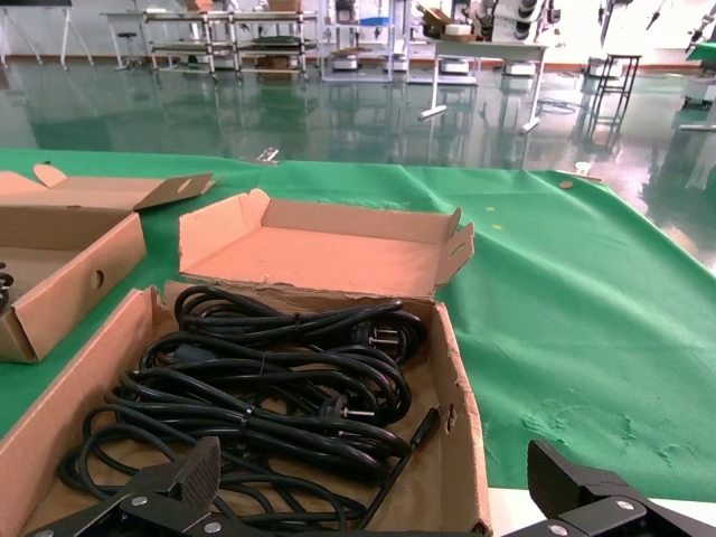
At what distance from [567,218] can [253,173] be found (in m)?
0.452

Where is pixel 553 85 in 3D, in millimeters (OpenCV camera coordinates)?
(1753, -1679, 3946)

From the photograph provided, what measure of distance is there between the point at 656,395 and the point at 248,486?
0.919 feet

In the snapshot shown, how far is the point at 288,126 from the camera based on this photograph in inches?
124.84

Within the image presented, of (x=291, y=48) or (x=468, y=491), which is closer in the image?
(x=468, y=491)

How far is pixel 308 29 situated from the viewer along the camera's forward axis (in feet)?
13.957

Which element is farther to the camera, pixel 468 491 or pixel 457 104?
pixel 457 104

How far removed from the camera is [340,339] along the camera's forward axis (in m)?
0.320

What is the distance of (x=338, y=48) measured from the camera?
4.213 m

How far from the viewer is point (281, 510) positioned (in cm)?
23.3

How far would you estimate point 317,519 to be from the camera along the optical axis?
0.219m

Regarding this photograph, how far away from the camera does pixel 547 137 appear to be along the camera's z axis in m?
2.947

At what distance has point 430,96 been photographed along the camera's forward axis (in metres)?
3.759

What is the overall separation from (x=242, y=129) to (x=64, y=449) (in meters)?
3.160

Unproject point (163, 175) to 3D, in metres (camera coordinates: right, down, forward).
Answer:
(-0.307, -0.149, 0.682)

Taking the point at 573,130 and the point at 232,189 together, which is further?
the point at 573,130

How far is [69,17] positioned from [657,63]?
5940 millimetres

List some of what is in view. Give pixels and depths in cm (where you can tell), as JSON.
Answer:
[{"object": "wall", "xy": [459, 448], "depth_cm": 23.4}, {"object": "cords", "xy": [280, 380]}]
